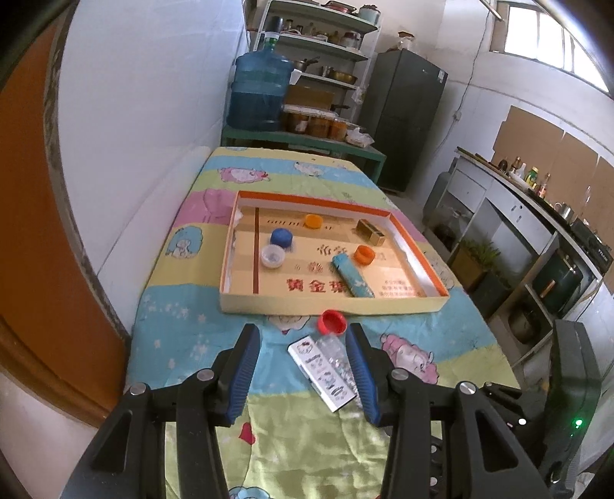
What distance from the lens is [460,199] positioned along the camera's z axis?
1.23 metres

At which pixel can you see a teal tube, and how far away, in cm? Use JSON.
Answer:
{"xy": [353, 274], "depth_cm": 30.1}

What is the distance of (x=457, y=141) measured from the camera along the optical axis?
1626 millimetres

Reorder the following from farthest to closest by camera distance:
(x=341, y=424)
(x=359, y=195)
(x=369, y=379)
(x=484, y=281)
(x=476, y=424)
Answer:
(x=484, y=281)
(x=359, y=195)
(x=341, y=424)
(x=369, y=379)
(x=476, y=424)

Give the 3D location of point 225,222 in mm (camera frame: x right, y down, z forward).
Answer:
(-122, -71, 352)

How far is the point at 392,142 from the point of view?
6.058ft

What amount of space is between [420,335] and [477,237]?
1408mm

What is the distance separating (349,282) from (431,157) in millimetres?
2374

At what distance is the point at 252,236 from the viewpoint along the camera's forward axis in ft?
1.07

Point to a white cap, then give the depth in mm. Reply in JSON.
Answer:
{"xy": [273, 256], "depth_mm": 304}

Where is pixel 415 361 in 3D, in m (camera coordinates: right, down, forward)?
(0.129, 0.107, 0.236)

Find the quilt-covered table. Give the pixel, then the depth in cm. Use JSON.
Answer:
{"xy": [184, 306], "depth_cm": 22.5}

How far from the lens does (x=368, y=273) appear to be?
33.1 cm

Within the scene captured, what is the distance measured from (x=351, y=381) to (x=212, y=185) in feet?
1.45

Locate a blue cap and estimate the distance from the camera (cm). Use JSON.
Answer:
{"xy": [281, 238], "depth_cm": 31.8}

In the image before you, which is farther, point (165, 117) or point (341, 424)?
point (165, 117)

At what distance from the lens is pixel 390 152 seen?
1929 mm

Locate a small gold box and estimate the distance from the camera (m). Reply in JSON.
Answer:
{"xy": [370, 233], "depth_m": 0.392}

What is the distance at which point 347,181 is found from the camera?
623 millimetres

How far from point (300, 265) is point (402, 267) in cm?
17.3

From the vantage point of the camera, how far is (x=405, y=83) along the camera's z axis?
142.9 cm

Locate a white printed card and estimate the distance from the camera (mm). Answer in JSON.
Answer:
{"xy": [320, 372], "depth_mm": 200}

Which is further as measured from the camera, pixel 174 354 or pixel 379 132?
pixel 379 132
